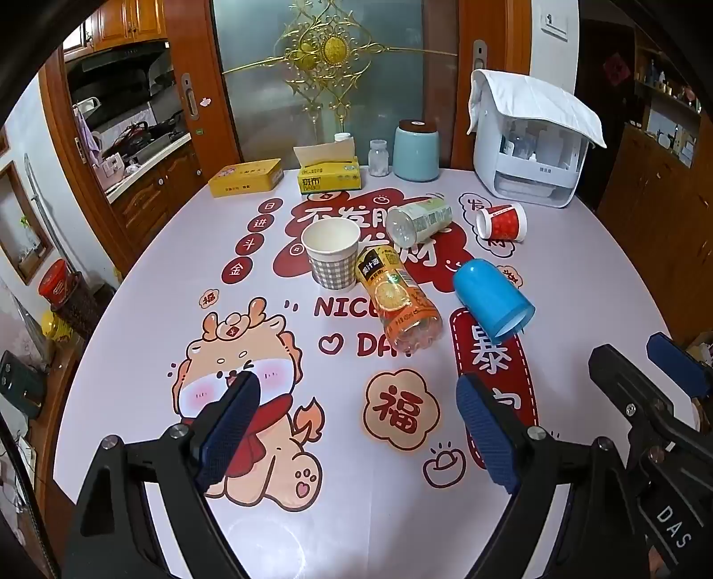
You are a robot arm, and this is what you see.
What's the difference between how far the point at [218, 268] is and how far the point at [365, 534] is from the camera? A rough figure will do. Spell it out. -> Twenty-four centimetres
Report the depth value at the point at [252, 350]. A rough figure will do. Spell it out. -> Thirty-two centimetres
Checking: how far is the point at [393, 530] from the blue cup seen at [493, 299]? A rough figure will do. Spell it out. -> Twenty-seven centimetres
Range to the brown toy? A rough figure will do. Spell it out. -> Not in this picture
